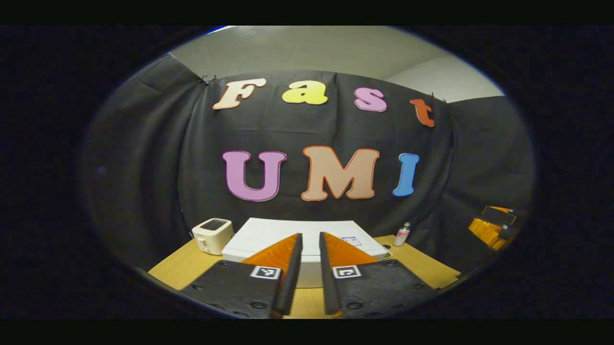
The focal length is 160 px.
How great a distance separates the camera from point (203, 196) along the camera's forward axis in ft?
2.08

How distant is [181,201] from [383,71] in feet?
6.89

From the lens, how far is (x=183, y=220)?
2.056ft

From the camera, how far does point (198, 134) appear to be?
1.957 ft

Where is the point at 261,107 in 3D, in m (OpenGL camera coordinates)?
(-0.203, 0.351, -0.611)

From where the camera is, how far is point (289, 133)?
2.097 feet

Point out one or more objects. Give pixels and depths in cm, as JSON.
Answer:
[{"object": "white toaster", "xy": [213, 235], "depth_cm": 45.7}, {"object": "small bottle", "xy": [402, 234], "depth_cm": 57.9}]

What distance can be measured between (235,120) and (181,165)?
0.39 meters

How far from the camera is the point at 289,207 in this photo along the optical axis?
0.66 m

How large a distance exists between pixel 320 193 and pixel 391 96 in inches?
28.17

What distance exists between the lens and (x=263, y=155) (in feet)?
2.08

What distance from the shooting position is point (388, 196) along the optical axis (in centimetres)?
69.2

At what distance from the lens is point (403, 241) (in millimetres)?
570

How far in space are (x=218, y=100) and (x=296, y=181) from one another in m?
0.60

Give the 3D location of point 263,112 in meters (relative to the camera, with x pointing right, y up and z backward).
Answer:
(-0.194, 0.317, -0.616)
